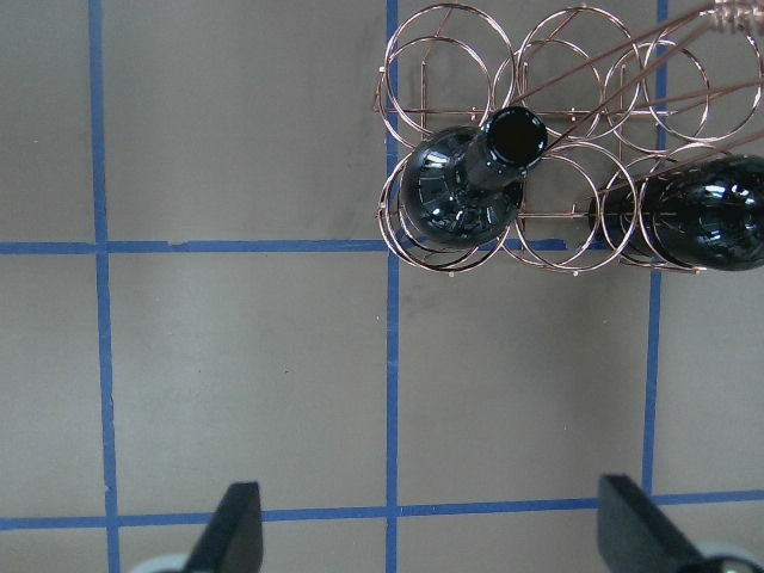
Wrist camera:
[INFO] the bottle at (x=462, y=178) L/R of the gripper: right
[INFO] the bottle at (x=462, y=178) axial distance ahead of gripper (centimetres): 13
